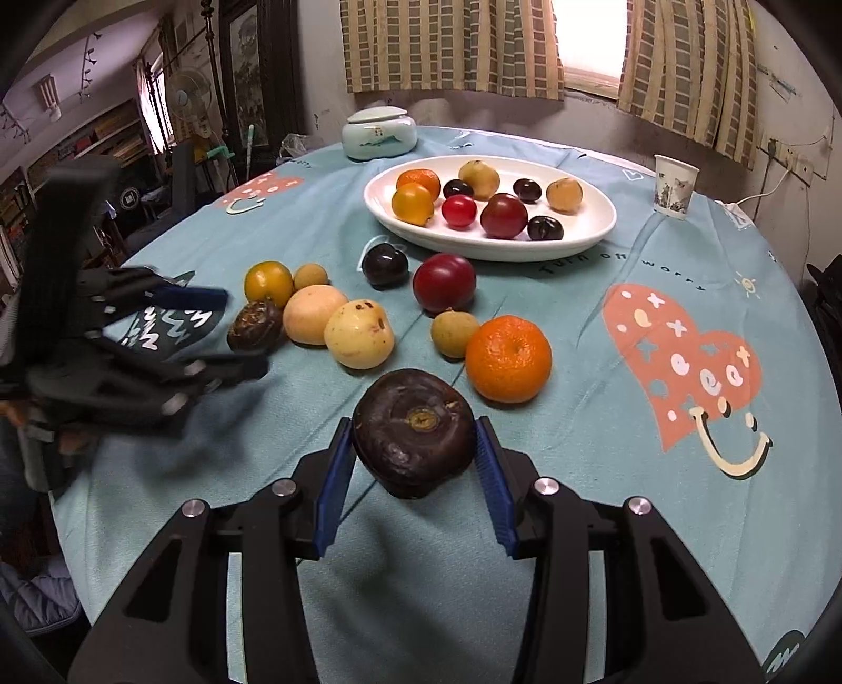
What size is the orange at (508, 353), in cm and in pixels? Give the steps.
True size ≈ 4.5 cm
Endpoints: (508, 314), (508, 404)
Size in pixels = 404 - 314 = 90 px
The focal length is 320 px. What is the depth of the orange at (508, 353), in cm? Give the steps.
Depth = focal length × true size / size in pixels = 320 × 4.5 / 90 = 16.0 cm
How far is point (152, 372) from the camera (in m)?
0.104
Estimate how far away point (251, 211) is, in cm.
37.5
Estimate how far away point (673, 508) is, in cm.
10.8
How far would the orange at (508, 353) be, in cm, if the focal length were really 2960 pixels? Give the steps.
Depth = focal length × true size / size in pixels = 2960 × 4.5 / 90 = 148.0 cm
